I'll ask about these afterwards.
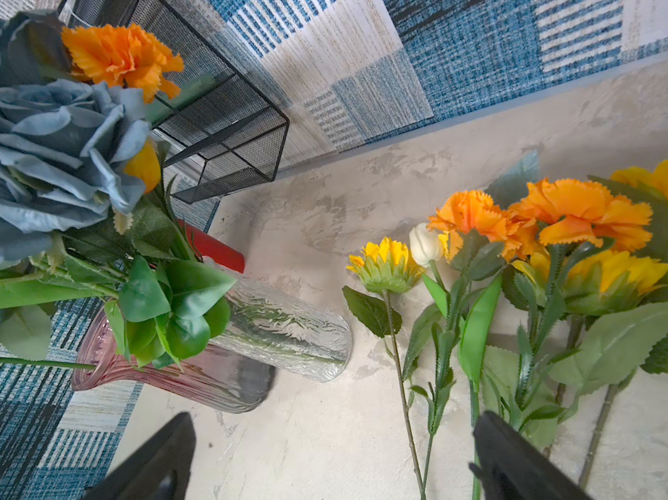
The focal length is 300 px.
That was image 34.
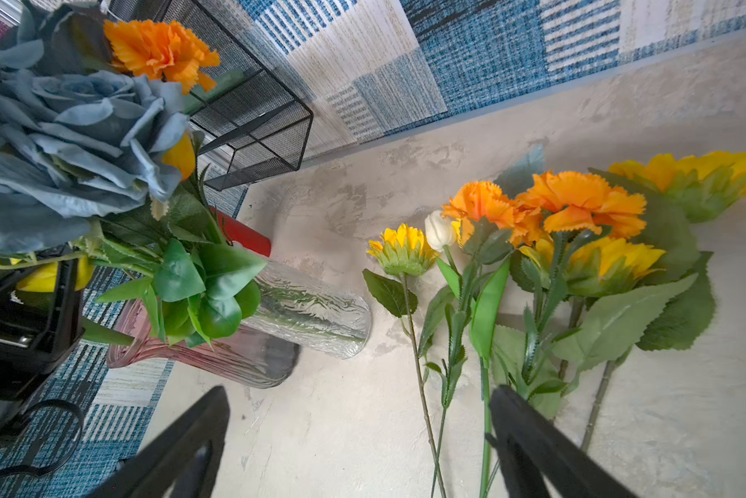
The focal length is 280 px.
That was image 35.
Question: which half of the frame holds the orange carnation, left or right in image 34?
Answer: right

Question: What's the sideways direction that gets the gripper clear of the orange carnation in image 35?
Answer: right

